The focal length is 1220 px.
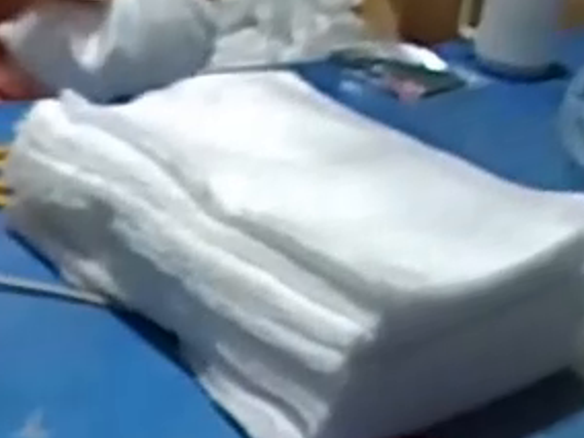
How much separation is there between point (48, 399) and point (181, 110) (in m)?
0.288

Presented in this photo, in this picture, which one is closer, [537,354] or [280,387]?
[280,387]

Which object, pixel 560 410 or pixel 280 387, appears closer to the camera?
pixel 280 387

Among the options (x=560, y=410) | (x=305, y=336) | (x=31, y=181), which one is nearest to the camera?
(x=305, y=336)

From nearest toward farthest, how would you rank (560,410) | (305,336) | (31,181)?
(305,336) → (560,410) → (31,181)

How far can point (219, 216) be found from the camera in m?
0.834

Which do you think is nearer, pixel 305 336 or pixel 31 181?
pixel 305 336

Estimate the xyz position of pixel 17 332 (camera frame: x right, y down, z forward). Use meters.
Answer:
(-0.201, 0.083, 0.881)

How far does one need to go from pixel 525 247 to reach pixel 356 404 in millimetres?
151

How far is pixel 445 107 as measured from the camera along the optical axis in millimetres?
1372

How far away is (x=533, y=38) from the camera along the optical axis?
1.462 m

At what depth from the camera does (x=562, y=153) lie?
49.19 inches

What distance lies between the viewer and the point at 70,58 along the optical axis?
1257 millimetres

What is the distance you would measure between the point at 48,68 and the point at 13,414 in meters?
0.559

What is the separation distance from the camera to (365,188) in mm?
885

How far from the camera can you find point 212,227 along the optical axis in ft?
2.733

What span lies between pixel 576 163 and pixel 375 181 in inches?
16.28

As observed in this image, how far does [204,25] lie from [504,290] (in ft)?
1.955

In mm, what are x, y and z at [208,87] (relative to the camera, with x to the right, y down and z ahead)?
(-72, -112, 1045)

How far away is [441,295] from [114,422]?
0.228m

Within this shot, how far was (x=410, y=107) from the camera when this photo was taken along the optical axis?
1372 mm

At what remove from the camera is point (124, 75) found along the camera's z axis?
49.63 inches

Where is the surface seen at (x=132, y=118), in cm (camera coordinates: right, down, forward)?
(-12.8, -8.0, 97.6)
